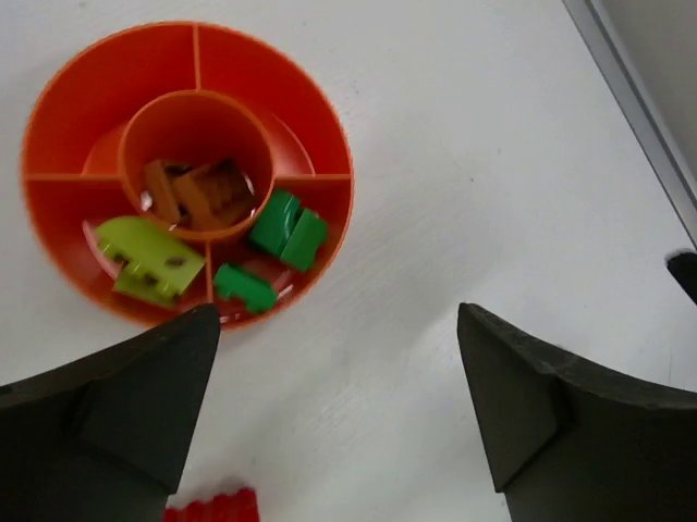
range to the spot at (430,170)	0.341 meters
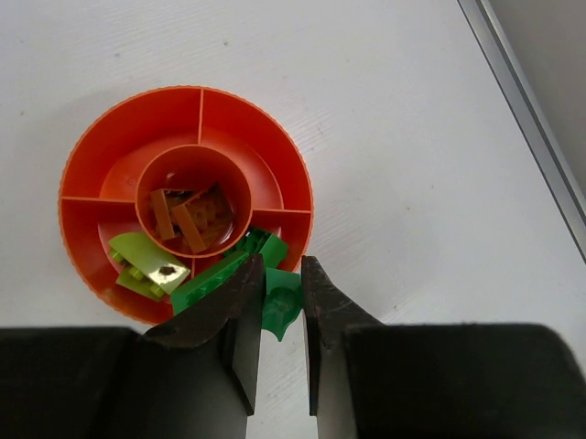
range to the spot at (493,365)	0.031 meters
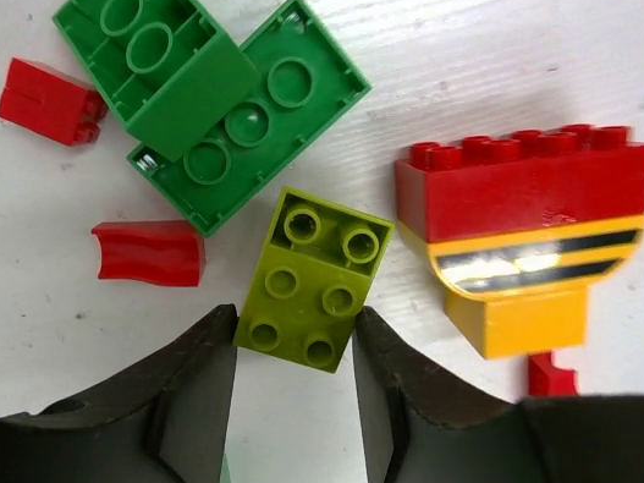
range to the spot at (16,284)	0.150 meters
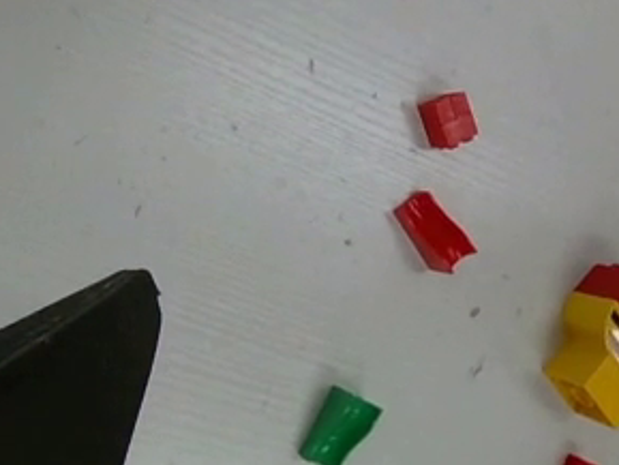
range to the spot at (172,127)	0.320 meters
